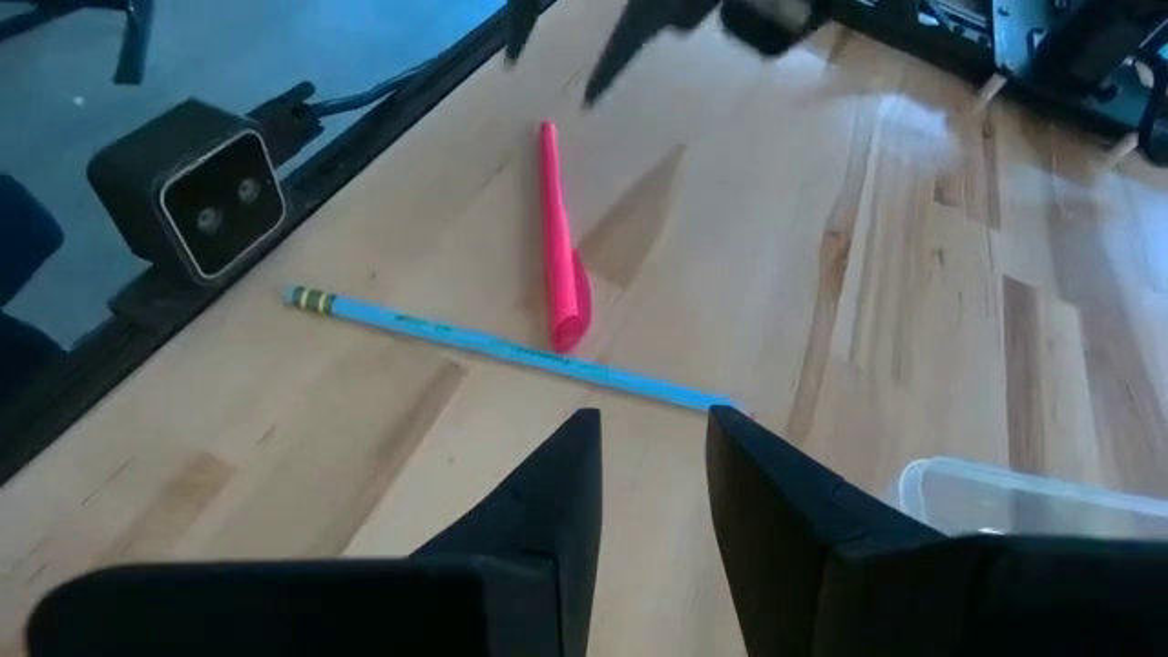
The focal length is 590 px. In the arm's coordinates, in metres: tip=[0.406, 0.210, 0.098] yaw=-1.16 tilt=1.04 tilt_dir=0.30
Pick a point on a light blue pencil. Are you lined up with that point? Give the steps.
Light blue pencil: pixel (311, 300)
Where the gripper would land if lowered vertically: (567, 590)
Offset right in the image ~ -0.104 m
Offset up in the image ~ 0.095 m
Image right, in the arm's axes = (cos(yaw), sin(yaw)) = (cos(-1.16), sin(-1.16)) = (0.399, -0.917)
Image up, in the arm's axes = (-sin(yaw), cos(yaw)) = (0.917, 0.399)
Move = offset right * image right + offset up * image up = -0.104 * (0.399, -0.917) + 0.095 * (0.917, 0.399) = (0.046, 0.133) m
Target = tip + move = (0.406, 0.210) + (0.046, 0.133) = (0.452, 0.343) m
Distance to move = sqrt(0.046**2 + 0.133**2) = 0.141 m
Lined up (within 0.02 m)? 0.141 >= 0.02, so no
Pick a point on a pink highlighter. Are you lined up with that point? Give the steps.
Pink highlighter: pixel (570, 294)
Where the gripper would land if lowered vertically: (567, 590)
Offset right in the image ~ -0.005 m
Offset up in the image ~ 0.110 m
Image right, in the arm's axes = (cos(yaw), sin(yaw)) = (cos(-1.16), sin(-1.16)) = (0.399, -0.917)
Image up, in the arm's axes = (-sin(yaw), cos(yaw)) = (0.917, 0.399)
Move = offset right * image right + offset up * image up = -0.005 * (0.399, -0.917) + 0.110 * (0.917, 0.399) = (0.099, 0.048) m
Target = tip + move = (0.406, 0.210) + (0.099, 0.048) = (0.505, 0.258) m
Distance to move = sqrt(0.099**2 + 0.048**2) = 0.110 m
Lined up (within 0.02 m)? 0.110 >= 0.02, so no
